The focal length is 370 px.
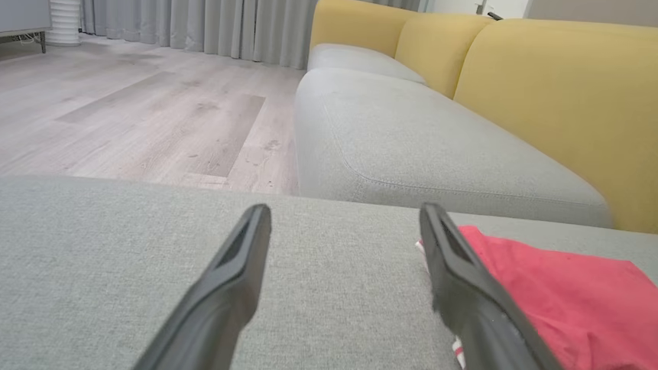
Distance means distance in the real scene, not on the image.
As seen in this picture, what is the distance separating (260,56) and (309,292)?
3573 mm

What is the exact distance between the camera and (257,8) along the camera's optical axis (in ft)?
11.044

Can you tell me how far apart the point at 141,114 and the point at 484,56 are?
4.783ft

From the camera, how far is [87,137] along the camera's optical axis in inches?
53.44

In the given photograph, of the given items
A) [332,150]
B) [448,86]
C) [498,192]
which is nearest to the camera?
[498,192]

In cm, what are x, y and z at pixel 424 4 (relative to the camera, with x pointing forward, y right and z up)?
(323.5, 84.0, 159.3)

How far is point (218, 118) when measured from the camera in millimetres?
1793

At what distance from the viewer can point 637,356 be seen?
0.656 ft

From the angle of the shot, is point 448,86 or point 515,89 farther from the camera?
point 448,86

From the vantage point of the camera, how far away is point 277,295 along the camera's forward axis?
0.256m

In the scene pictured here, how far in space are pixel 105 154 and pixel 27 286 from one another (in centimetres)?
117.1

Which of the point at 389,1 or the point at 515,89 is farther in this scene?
the point at 389,1

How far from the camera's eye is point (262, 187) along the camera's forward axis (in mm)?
1231

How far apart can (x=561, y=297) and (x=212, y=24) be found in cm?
371.2

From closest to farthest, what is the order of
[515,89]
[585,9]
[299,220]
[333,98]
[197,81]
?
[299,220], [333,98], [515,89], [585,9], [197,81]

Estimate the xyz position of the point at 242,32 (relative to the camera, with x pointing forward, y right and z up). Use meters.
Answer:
(3.441, -0.792, 1.402)

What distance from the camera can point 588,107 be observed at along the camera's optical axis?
0.843 m

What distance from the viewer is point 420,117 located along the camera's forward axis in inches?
34.60

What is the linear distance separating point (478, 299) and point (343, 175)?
22.47 inches

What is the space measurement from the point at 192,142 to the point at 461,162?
3.670 ft

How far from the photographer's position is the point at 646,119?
691 millimetres

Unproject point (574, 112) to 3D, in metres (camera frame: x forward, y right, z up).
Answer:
(0.884, 0.601, 0.178)

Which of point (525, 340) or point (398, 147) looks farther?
point (398, 147)
